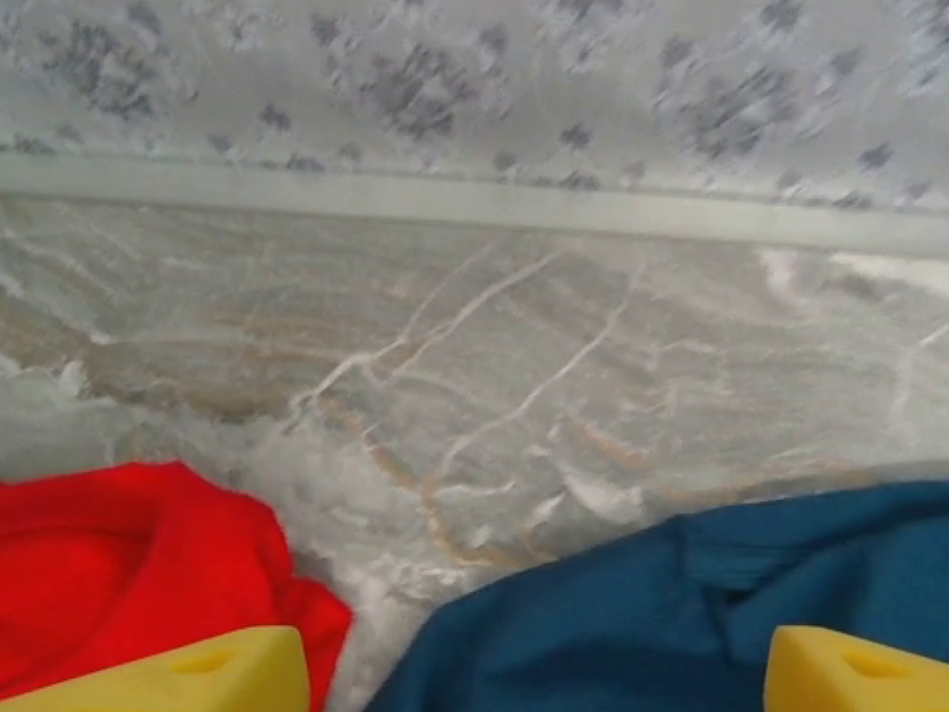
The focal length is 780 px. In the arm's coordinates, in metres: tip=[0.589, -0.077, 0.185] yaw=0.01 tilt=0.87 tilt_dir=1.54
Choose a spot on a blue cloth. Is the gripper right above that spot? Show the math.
Blue cloth: pixel (575, 705)
Going straight down, the gripper lands at: (515, 704)
Offset right in the picture ≈ 0.017 m
Offset up in the picture ≈ 0.000 m
Picture right, in the arm's axes = (cos(yaw), sin(yaw)) = (cos(0.01), sin(0.01)) = (1.000, 0.010)
Picture up, in the arm's axes = (-sin(yaw), cos(yaw)) = (-0.010, 1.000)
Move = offset right × picture right + offset up × picture up = 0.017 × (1.000, 0.010) + 0.000 × (-0.010, 1.000) = (0.017, 0.000) m
Goal = tip + move = (0.589, -0.077) + (0.017, 0.000) = (0.606, -0.077) m
Length of the move = √(0.017² + 0.000²) = 0.017 m
Lined up (within 0.02 m)? 0.017 < 0.02, so yes
